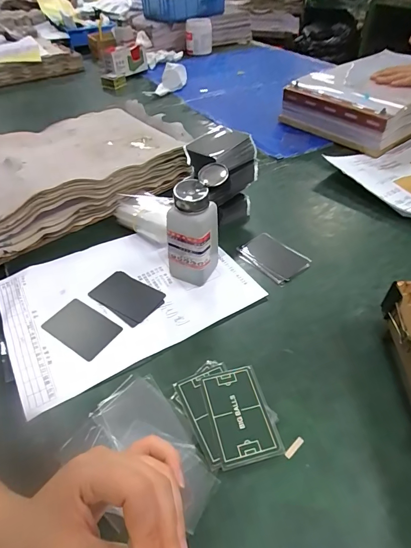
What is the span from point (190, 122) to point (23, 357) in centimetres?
76.8

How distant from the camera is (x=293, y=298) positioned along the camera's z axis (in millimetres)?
432

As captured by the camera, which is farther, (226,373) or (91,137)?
(91,137)

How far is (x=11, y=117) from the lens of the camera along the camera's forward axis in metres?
1.020

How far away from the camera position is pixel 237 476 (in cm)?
29.0

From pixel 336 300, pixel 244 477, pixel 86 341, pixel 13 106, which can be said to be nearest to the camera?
pixel 244 477

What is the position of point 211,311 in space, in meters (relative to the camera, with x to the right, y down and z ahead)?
(0.008, 0.046, 0.418)

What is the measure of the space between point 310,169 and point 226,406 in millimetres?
517

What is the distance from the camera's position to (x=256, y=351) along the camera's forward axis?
375mm

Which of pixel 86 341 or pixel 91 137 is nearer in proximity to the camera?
pixel 86 341

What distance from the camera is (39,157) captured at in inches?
22.30

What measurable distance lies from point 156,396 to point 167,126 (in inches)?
20.52

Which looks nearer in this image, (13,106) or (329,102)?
(329,102)

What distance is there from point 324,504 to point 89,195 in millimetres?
481

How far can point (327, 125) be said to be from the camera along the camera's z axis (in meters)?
0.741

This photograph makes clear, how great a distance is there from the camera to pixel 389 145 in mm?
709

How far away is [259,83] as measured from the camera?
1.082m

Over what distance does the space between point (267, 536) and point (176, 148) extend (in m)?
0.533

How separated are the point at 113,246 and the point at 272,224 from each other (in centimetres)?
25.2

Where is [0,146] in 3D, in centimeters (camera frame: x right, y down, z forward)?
(-34.1, -21.3, 56.2)

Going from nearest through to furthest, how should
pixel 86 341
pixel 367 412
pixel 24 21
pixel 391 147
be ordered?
pixel 367 412
pixel 86 341
pixel 391 147
pixel 24 21

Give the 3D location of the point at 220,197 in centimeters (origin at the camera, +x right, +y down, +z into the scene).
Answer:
(2.3, -11.8, 52.2)

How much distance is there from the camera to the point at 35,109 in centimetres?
104.0
